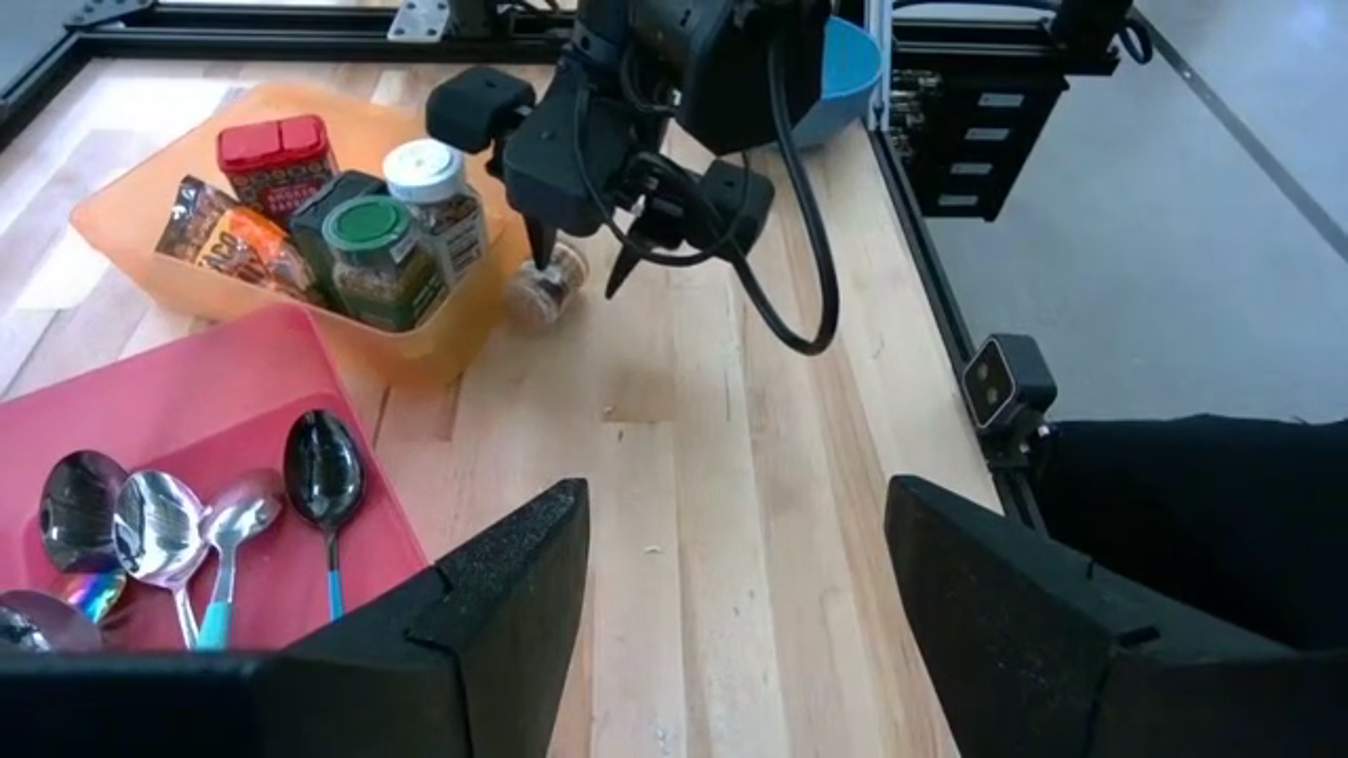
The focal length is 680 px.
Query: Planning a pinch grasp on the spice jar at [386, 270]: how wide is it?
Result: About 5.4 cm across.
Query: What's the distance from my viewpoint to the orange bin?
Result: That's 39.2 cm.
Query: Q: distance between the orange bin at [418, 356] and the pink tray at [190, 409]?
Result: Best guess: 13.1 cm.
